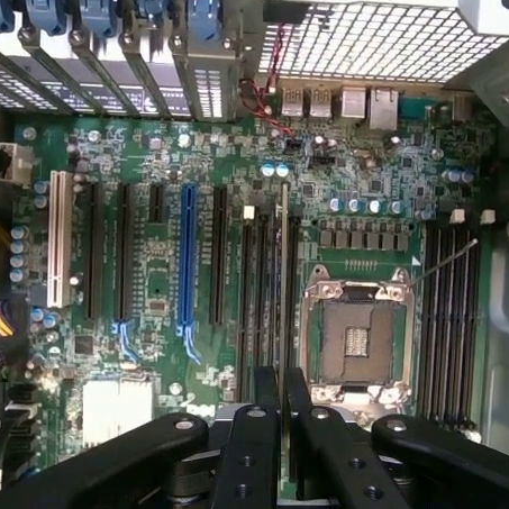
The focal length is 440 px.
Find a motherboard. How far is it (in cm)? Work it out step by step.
Pixel: (189, 255)
Edge pixels: (13, 292), (423, 271)
Apparent size = √((423 - 13)² + (292 - 271)²) = 411 px
Actual size ≈ 27.4 cm
Distance from the camera = focal length × actual size / apparent size = 440 × 27.4 / 411 = 29.3 cm
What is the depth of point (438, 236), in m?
0.298
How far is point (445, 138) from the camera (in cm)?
29.8
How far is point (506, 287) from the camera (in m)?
0.291
